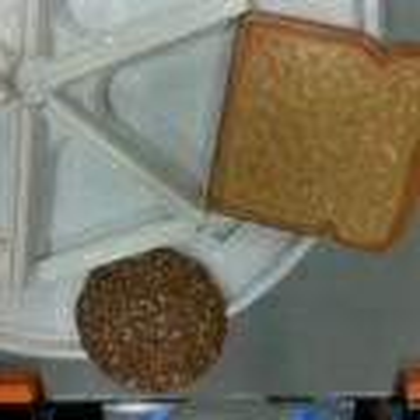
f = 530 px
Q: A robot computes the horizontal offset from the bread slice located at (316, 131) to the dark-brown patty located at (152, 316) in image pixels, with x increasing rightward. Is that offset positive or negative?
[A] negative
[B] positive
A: A
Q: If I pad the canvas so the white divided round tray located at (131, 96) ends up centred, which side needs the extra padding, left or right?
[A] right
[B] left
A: B
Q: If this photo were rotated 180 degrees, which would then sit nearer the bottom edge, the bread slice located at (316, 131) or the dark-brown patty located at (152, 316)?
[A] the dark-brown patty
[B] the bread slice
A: B
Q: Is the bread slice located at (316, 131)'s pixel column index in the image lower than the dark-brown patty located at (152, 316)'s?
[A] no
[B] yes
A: A
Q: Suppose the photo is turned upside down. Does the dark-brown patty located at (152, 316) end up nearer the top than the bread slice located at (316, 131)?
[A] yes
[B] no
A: A
